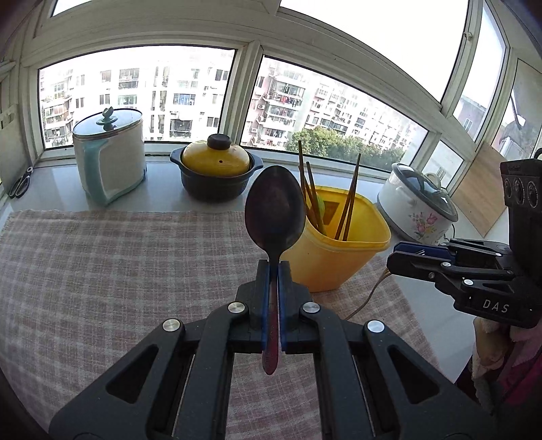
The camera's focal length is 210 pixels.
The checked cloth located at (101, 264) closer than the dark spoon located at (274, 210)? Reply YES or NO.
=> NO
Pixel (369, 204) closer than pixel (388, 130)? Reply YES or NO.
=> YES
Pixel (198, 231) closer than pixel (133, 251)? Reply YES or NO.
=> NO
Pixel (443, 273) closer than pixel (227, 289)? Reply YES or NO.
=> YES
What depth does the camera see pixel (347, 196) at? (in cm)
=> 32.4 cm
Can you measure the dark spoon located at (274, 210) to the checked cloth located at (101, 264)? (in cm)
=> 31.0 cm
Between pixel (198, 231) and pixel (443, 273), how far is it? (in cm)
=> 35.6 cm
